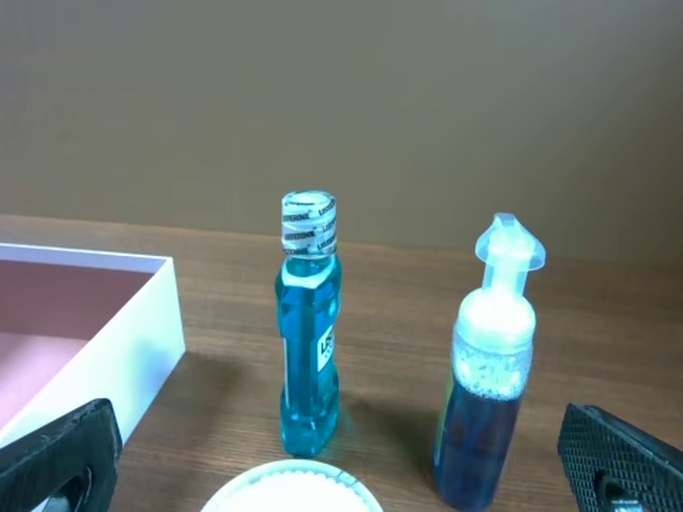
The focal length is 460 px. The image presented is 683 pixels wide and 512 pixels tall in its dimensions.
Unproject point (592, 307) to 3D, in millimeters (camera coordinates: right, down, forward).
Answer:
(277, 57, 501)

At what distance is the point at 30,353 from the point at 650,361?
1.819 feet

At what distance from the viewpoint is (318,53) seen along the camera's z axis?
53.6 cm

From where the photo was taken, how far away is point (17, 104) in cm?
60.5

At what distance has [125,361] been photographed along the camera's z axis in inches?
12.08

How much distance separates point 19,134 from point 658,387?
2.601 ft

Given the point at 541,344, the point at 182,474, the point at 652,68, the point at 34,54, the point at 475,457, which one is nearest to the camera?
the point at 475,457

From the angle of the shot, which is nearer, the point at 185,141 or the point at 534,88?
the point at 534,88

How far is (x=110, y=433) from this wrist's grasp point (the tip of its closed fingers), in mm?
48

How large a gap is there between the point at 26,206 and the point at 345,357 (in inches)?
21.73

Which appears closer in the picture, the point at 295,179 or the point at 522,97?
the point at 522,97

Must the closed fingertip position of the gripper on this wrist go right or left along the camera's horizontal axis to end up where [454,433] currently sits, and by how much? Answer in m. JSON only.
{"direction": "right", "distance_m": 0.063}

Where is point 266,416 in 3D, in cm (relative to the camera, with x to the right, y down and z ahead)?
(-5.6, 12.0, 34.7)

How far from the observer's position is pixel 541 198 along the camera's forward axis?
0.582 meters

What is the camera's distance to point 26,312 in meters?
0.411

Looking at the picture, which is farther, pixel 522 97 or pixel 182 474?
pixel 522 97

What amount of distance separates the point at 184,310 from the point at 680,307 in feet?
1.779

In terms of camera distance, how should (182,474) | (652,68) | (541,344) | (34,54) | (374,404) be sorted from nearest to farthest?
1. (182,474)
2. (374,404)
3. (541,344)
4. (652,68)
5. (34,54)

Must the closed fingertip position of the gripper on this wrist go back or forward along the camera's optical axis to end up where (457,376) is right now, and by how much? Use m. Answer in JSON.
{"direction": "forward", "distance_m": 0.159}

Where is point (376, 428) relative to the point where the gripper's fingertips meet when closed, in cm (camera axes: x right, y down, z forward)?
(2.4, 9.2, 24.4)

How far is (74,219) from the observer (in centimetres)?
67.2

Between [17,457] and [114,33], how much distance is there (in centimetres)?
60.8

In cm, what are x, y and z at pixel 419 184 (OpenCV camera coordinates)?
(10.0, -9.2, 59.2)

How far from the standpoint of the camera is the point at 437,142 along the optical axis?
0.566 m

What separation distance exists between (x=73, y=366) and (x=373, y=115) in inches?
16.77

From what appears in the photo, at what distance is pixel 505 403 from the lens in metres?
0.242

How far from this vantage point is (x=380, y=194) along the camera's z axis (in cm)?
60.4
